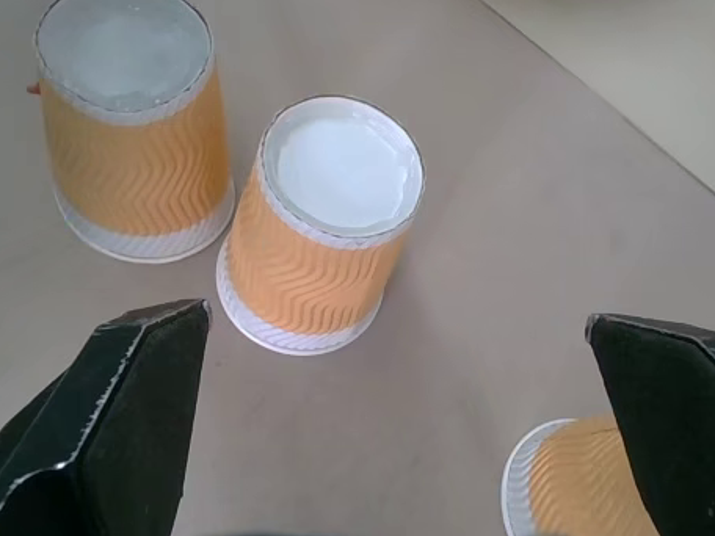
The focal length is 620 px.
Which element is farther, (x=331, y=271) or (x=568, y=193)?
(x=568, y=193)

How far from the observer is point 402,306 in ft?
0.884

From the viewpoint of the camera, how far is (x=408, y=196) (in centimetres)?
19.5

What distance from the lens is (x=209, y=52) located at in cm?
19.3

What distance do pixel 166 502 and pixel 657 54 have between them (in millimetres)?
408

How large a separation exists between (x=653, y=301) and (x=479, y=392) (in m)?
0.111

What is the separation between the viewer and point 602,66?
371mm

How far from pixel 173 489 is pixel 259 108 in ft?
0.780

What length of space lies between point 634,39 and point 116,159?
1.082 ft

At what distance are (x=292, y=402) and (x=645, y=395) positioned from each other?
17.0cm

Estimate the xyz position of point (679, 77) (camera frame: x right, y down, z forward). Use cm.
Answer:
(19.8, -11.7, 38.5)

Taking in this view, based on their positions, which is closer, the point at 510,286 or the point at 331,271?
the point at 331,271

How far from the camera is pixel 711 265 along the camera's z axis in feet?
1.072

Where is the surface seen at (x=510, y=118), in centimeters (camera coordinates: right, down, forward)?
(8.1, -8.0, 33.5)

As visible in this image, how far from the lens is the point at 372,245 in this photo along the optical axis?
0.627ft

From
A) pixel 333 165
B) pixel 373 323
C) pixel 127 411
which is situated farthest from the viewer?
pixel 373 323

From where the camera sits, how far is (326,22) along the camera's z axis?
0.330 meters

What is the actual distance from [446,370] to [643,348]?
178 millimetres

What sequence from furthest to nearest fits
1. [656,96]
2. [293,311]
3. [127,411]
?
[656,96] → [293,311] → [127,411]

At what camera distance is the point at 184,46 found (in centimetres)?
19.3

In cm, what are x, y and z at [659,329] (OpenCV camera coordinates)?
(4.1, 0.8, 8.4)

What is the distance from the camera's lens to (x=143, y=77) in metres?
0.186

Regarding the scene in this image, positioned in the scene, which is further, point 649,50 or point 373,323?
point 649,50
